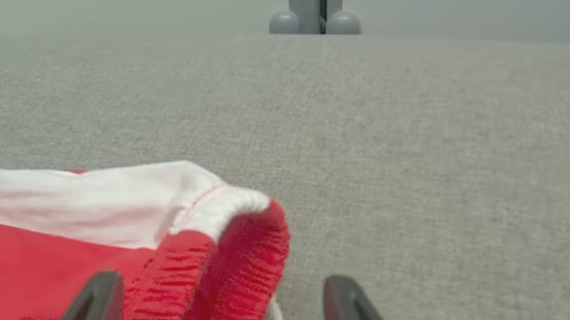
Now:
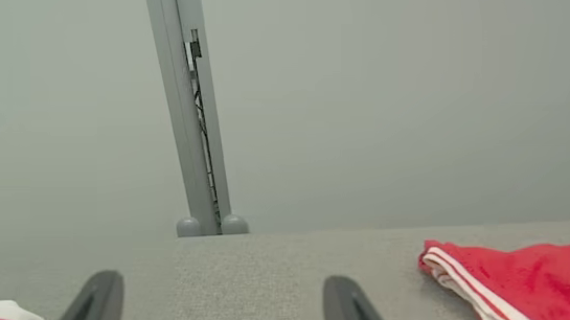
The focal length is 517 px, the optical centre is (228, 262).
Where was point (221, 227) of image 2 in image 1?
[325, 27]
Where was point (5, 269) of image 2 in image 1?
[69, 61]
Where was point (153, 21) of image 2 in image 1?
out of view
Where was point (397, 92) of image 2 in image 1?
out of view
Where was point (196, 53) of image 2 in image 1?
out of view
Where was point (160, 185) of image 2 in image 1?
out of view
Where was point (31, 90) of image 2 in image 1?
out of view
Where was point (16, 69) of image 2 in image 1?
out of view
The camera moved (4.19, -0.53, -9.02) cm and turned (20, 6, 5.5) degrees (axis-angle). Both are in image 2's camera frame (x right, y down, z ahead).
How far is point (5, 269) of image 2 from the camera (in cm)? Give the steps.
Match in image 1: (69, 61)
Lens distortion: small
Corrected for the turn = (69, 61) rotated by (-20, -6, -5.5) degrees = (10, 265)
Shift in x = 10 - 5 = 5 px, too small to triangulate
Depth ≈ 45.0 cm
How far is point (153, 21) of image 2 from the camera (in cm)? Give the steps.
Match in image 1: out of view, so can't triangulate
Depth ≈ 65.3 cm
